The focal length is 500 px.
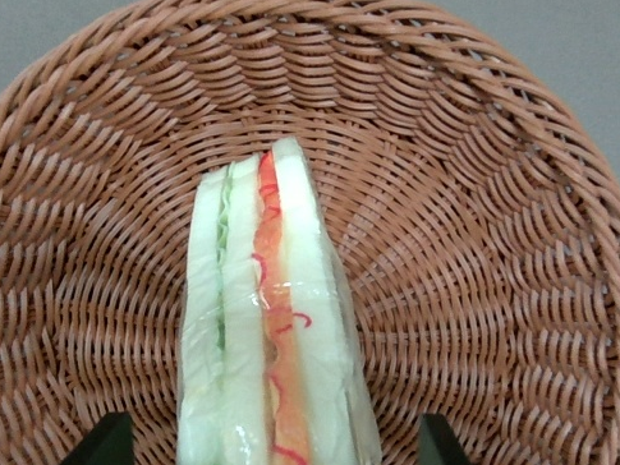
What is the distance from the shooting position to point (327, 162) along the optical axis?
0.751 ft

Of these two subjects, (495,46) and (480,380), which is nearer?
(495,46)

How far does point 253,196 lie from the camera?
18.3cm

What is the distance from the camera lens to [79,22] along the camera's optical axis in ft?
0.80

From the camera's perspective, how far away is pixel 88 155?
21.7 cm

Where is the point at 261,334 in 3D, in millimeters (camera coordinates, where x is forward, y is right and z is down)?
(147, -14, 30)

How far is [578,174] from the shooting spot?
179mm

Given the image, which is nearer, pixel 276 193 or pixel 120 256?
pixel 276 193

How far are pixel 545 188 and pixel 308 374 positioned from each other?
0.12 metres

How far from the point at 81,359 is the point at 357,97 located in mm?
177

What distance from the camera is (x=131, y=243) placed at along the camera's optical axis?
0.761 ft

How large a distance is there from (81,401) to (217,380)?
13.5cm

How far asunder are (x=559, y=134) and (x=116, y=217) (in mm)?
191

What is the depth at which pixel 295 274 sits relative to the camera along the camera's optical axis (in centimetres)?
15.7

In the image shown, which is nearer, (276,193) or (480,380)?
(276,193)

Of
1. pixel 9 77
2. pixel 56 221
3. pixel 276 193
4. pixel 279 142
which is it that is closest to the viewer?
pixel 276 193

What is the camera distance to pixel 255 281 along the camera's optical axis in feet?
0.52

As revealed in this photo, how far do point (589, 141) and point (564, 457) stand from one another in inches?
5.05

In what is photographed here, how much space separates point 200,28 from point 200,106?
0.04m

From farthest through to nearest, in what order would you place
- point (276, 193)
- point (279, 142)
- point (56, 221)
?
point (56, 221) → point (279, 142) → point (276, 193)

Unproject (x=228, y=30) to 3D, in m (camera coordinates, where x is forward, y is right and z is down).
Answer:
(0.193, -0.031, -0.076)

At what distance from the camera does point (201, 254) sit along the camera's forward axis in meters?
0.18

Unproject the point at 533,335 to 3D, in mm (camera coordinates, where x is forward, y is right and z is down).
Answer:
(220, 101, 47)
